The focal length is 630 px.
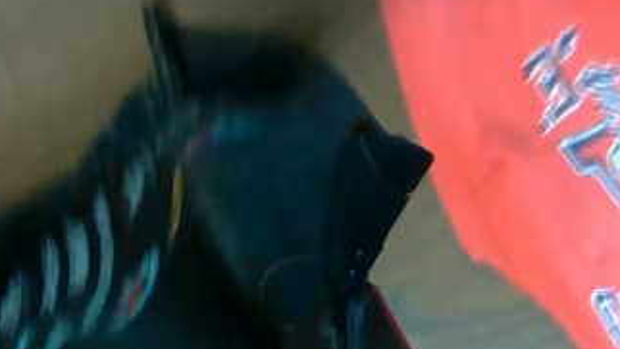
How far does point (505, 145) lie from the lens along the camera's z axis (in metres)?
0.454

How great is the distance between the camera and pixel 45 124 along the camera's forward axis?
51.9 cm

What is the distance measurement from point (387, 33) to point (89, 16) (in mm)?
250

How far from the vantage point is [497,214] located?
0.458 m

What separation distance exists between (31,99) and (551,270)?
0.429m

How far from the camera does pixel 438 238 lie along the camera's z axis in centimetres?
46.7

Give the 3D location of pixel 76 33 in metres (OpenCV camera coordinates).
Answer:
(-0.195, -0.118, 0.521)

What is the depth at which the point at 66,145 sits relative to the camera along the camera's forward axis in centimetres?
51.5

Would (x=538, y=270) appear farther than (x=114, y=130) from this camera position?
No

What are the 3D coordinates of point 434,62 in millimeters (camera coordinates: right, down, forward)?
(96, -86, 471)

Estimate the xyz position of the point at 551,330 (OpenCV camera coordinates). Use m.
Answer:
(0.173, 0.111, 0.452)

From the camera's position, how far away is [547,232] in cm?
44.3

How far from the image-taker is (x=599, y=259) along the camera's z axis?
43.7cm

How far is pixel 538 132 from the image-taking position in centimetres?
45.0

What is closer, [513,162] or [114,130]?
[513,162]

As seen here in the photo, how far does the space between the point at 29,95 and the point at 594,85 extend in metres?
0.448

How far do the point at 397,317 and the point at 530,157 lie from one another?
0.152 m

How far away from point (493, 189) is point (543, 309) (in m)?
0.091

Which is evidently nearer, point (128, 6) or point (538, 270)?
point (538, 270)

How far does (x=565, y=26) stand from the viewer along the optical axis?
44.9 cm

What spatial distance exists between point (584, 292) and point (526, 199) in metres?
0.074
